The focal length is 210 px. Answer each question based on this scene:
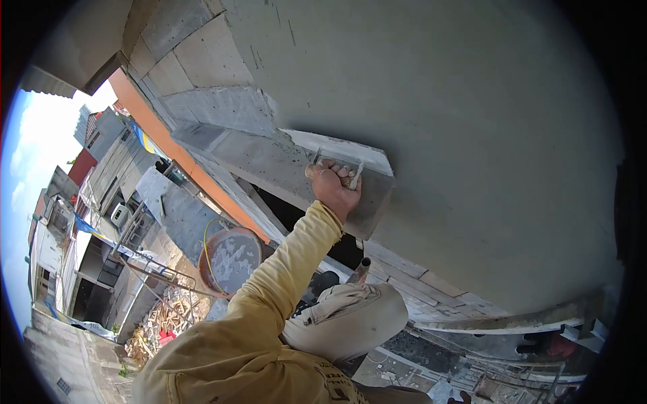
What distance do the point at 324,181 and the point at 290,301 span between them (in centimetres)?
20.9

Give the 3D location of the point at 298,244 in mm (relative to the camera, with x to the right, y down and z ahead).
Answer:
(-26, 52, 326)

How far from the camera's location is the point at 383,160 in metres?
0.345

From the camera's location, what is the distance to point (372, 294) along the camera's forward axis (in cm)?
37.6

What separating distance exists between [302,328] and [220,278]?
431 millimetres

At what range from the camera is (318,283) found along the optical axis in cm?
70.7

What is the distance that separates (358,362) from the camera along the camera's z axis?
22.13 inches

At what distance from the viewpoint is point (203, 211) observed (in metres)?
1.066

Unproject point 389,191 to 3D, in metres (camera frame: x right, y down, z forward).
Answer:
(0.158, -0.043, 0.420)

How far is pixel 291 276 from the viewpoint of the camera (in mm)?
307

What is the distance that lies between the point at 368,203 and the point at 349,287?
18.3cm

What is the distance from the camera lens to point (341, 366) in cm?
57.1

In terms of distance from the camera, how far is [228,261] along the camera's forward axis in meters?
0.695

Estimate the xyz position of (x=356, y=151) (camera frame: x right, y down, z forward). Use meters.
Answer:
(0.076, -0.111, 0.362)

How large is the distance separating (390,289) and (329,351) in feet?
0.621

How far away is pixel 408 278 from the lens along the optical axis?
0.888 meters
